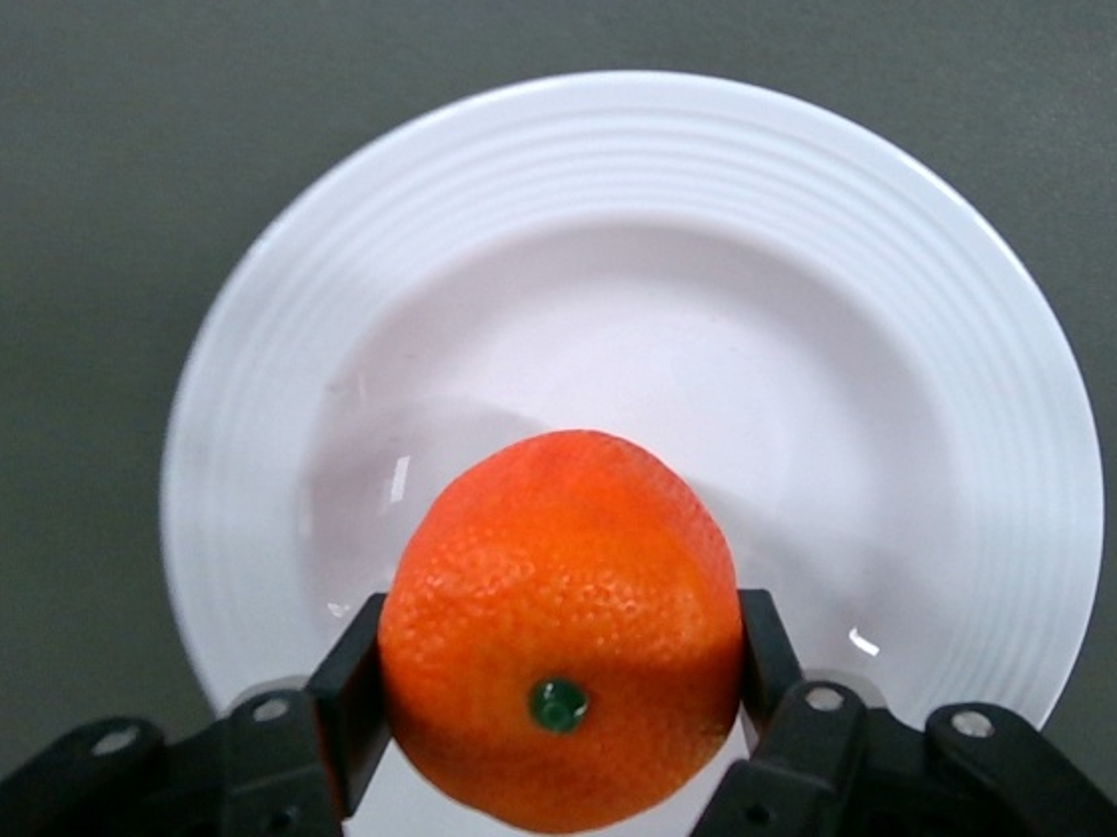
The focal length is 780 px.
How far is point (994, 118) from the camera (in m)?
0.191
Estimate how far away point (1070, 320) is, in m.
0.200
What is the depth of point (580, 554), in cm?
12.2
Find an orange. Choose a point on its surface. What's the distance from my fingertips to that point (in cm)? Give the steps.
Where the fingertips would meet: at (572, 658), depth ≈ 16.4 cm
Orange: at (560, 618), depth ≈ 11.9 cm
Forward = object depth − fingertip depth = 11.9 − 16.4 = -4.5 cm
Right of the fingertips ≈ 0.1 cm
Down from the fingertips ≈ -2.4 cm
Total distance = √(forward² + right² + down²) = √((-4.5)² + 0.1² + (-2.4)²) = 5.1 cm
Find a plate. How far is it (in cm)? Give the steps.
Pixel: (692, 266)
Edges: (180, 384), (1087, 405)
Size in the image = √((1087 − 180)² + (405 − 384)²) = 907 px
Real size ≈ 20.3 cm
Depth = focal length × real size ÷ size in the image = 780 × 20.3 ÷ 907 = 17.5 cm
